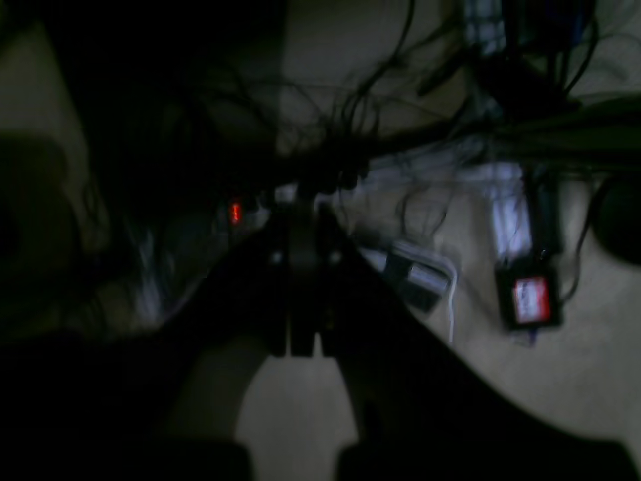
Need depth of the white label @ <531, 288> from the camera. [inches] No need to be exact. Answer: Its depth is about 27 inches.
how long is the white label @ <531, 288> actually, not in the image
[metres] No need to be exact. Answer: 0.08 metres.
